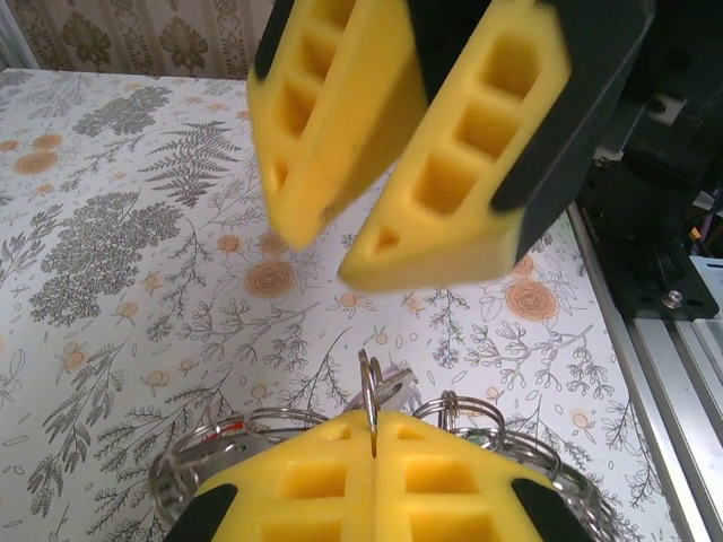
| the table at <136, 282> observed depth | 34 centimetres |
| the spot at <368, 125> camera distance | 11 centimetres |
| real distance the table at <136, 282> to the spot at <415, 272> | 31 centimetres |
